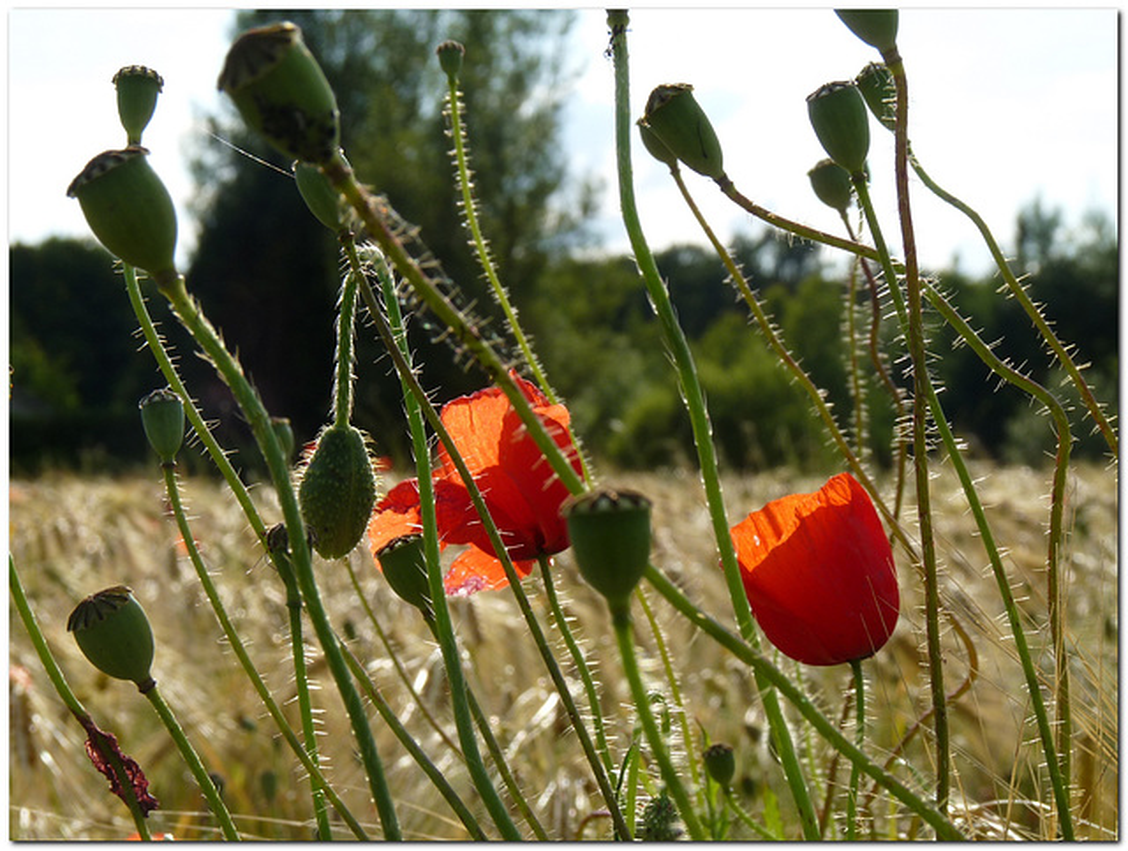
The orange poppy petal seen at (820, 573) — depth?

Around 36.1 cm.

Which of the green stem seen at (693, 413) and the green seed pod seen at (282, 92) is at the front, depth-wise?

Looks like the green seed pod.

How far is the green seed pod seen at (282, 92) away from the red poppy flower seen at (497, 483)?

14.6 cm

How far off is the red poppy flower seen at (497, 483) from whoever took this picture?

37.7 cm from the camera.

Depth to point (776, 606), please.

Depth: 36.3 cm.

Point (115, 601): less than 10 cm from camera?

No

